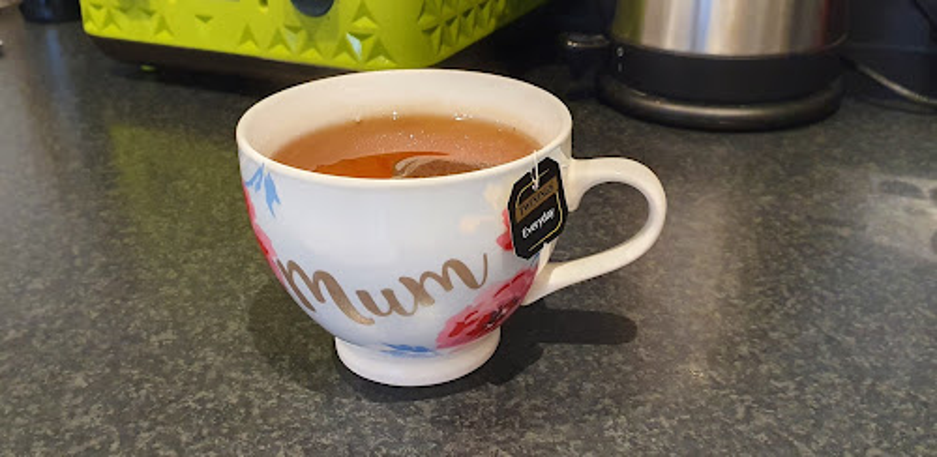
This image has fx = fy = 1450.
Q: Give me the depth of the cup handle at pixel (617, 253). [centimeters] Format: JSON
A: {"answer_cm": 48}
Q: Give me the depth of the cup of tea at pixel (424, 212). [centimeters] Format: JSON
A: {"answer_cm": 43}
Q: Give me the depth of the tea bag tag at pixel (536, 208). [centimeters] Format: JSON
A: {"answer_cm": 45}
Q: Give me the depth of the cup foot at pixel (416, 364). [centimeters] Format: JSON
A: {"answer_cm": 47}
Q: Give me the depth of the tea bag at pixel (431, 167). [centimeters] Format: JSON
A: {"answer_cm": 47}
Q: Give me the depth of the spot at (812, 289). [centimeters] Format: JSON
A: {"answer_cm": 54}
